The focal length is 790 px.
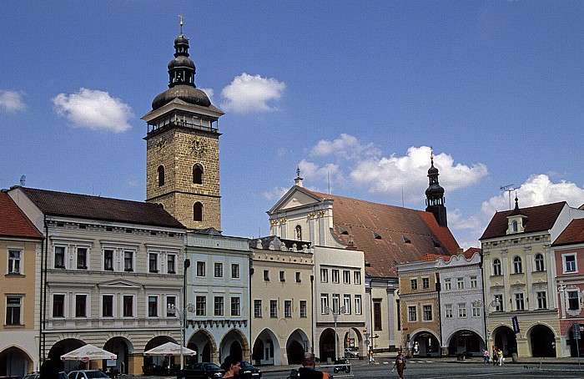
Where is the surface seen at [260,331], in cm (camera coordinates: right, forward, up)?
(-235, 5950, -1068)

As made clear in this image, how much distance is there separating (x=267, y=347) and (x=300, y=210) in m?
20.1

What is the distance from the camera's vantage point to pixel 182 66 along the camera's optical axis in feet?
232

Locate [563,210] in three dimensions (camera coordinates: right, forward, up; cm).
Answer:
(2152, 6281, -169)

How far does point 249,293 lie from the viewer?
5903 cm

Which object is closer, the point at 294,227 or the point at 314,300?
the point at 314,300

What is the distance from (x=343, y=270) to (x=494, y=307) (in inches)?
510

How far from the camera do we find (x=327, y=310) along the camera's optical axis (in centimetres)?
6612

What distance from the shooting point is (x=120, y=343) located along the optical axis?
51.1 metres

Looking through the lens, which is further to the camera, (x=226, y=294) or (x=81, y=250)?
(x=226, y=294)

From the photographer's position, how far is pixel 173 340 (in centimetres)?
5303

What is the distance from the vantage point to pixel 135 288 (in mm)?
51094

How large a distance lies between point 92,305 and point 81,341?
220 centimetres

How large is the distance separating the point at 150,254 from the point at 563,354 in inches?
1245

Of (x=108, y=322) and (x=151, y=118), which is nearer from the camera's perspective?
(x=108, y=322)

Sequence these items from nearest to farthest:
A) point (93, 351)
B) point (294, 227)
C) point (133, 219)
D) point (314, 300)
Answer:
point (93, 351), point (133, 219), point (314, 300), point (294, 227)

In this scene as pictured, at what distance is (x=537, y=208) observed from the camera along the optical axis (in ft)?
212

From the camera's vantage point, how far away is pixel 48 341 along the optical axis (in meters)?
46.2

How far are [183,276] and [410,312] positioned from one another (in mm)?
26546

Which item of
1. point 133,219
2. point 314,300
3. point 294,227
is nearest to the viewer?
point 133,219

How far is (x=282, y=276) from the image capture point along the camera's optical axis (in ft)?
205

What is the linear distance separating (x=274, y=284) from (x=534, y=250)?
20665mm

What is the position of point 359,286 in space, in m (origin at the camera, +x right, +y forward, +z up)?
(5.95, 70.25, -8.61)
